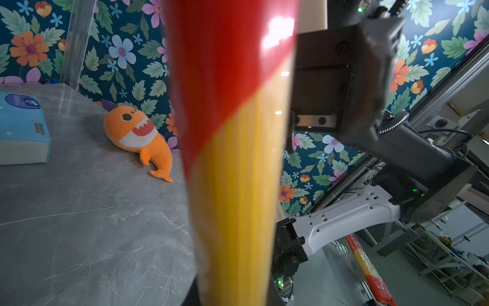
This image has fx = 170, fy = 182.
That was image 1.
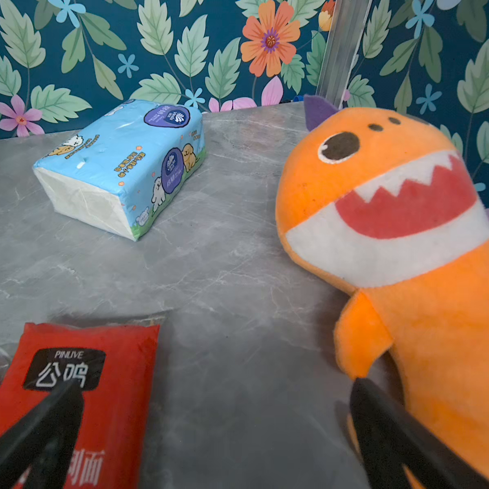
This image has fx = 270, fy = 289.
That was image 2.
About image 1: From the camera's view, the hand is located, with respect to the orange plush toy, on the right.
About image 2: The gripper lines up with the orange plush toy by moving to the right.
